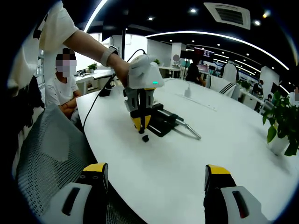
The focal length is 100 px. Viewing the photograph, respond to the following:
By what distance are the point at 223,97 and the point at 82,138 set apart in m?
1.078

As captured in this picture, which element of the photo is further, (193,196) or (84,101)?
(84,101)

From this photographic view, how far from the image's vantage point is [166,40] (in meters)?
4.574

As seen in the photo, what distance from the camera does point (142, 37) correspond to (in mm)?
3856

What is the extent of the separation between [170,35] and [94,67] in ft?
13.747

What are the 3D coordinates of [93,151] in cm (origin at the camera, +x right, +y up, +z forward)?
(-16.4, -8.6, 21.9)

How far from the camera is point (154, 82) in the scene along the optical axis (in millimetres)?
189

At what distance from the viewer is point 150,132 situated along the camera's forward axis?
30.5 cm

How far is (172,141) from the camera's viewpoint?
27.7 cm

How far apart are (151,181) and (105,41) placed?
15.928 ft

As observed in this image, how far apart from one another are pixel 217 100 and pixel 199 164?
658mm

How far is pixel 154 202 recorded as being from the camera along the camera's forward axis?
13.4cm

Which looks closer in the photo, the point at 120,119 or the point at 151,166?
the point at 151,166

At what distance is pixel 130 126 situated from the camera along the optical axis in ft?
1.046

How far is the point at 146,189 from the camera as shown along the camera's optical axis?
0.157m

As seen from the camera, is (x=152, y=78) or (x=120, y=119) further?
(x=120, y=119)

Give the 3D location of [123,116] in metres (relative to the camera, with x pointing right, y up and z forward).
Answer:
(-0.119, 0.009, 0.371)
